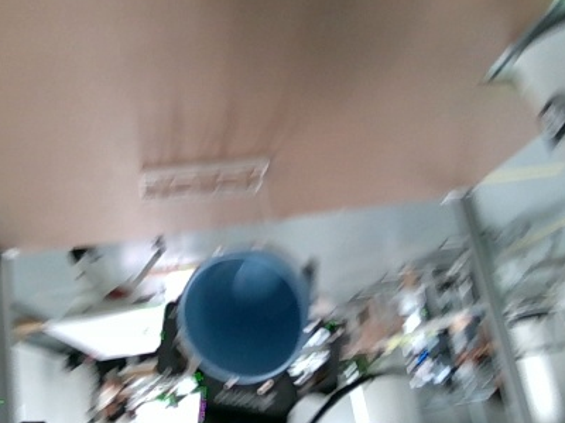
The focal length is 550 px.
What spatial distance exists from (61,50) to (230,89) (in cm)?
23.8

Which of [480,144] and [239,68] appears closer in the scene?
[239,68]

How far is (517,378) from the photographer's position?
1.374 metres

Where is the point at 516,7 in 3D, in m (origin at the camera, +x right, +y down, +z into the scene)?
(0.297, -0.260, 0.724)

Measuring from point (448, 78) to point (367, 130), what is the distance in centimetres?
17.3

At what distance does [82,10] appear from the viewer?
1.859ft

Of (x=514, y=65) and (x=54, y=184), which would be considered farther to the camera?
(x=54, y=184)

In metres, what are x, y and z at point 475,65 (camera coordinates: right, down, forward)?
(0.288, -0.219, 0.846)

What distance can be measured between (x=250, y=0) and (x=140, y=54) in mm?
150

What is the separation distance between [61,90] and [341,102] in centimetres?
41.6

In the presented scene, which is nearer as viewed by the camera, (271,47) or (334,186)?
(271,47)

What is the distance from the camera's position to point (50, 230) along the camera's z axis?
3.798 feet

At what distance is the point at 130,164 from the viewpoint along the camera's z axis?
933 millimetres

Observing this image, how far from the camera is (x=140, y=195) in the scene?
1.072 metres

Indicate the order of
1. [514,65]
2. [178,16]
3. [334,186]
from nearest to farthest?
[178,16] → [514,65] → [334,186]

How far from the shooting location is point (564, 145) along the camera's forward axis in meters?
0.795

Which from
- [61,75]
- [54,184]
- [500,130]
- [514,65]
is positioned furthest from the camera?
[500,130]

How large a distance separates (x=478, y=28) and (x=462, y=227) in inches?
34.59

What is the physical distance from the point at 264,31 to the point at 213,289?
16.17 inches

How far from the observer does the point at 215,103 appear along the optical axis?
802 mm

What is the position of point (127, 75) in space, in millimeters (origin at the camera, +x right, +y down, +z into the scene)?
(-197, -173, 690)

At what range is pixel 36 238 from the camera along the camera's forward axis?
118.9cm

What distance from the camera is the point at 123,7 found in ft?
1.886
